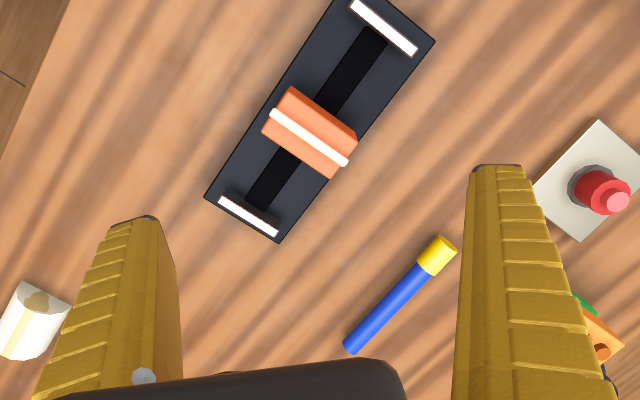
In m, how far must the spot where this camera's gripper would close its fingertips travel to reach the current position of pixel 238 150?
0.233

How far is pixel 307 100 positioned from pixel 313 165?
5.4cm

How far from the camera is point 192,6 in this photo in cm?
35.9

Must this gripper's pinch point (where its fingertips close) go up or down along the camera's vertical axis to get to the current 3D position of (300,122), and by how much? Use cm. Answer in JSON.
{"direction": "up", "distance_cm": 7.0}

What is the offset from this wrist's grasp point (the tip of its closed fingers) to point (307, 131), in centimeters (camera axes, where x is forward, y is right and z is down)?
(15.8, -0.8, -6.3)

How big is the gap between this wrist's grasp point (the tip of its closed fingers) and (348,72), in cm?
21.5

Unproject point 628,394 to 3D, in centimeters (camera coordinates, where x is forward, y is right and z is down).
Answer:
(154.6, 115.4, 72.7)

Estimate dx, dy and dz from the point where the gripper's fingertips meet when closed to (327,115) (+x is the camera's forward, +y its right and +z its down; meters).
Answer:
(0.174, 0.008, -0.079)

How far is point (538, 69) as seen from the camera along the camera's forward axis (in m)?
0.379

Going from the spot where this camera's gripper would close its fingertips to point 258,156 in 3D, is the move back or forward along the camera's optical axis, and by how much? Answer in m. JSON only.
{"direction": "forward", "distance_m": 0.216}

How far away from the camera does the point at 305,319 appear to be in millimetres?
488

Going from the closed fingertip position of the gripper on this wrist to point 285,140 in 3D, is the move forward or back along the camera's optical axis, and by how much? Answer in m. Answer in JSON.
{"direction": "forward", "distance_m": 0.164}

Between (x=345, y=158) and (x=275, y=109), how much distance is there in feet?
0.223

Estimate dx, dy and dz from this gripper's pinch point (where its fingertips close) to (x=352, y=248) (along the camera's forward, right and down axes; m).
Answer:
(0.282, 0.037, 0.044)

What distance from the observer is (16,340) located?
462mm

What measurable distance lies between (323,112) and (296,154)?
0.042 metres

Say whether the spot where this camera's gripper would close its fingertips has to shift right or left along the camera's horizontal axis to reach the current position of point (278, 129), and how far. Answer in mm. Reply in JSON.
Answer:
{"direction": "left", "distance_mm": 31}

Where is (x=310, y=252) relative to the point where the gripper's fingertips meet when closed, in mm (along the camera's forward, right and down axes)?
(284, -9, 49)

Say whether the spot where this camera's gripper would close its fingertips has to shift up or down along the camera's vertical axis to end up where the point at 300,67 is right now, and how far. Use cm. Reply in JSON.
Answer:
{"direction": "up", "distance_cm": 12.2}

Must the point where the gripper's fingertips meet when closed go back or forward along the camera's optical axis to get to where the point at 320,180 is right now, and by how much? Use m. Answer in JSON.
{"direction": "forward", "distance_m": 0.225}
